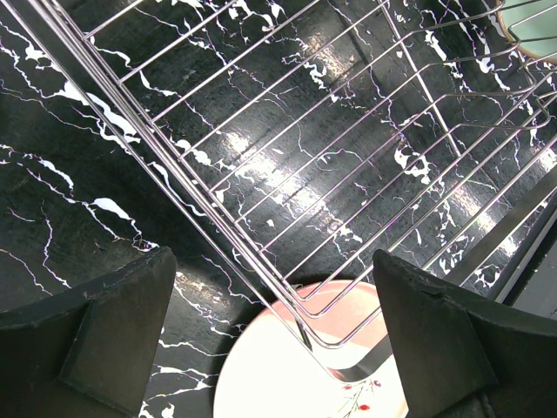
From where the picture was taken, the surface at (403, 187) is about 32.2 cm away.
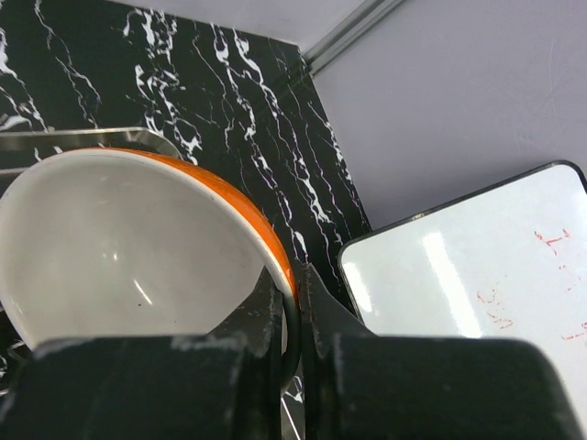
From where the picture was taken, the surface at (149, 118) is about 33.4 cm away.
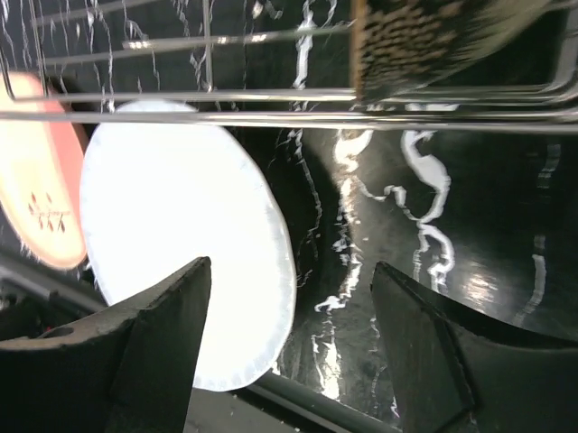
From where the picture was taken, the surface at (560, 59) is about 14.6 cm away.
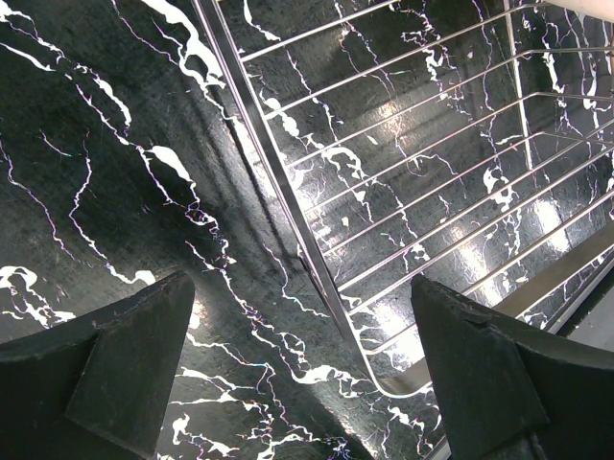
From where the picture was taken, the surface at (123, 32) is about 18.8 cm away.
